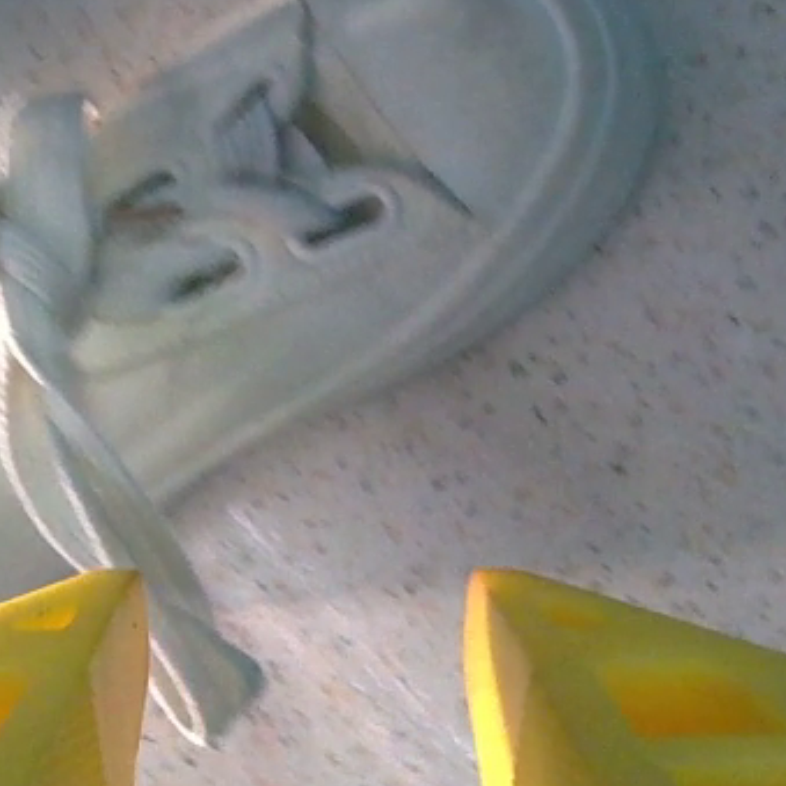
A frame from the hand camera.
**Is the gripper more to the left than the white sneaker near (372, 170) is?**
Yes

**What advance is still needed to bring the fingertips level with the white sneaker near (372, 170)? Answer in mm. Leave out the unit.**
104

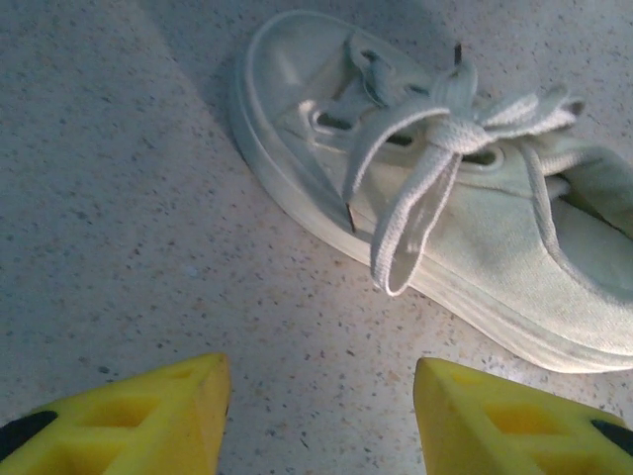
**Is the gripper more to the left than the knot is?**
Yes

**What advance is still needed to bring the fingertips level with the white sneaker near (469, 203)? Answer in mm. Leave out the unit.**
66

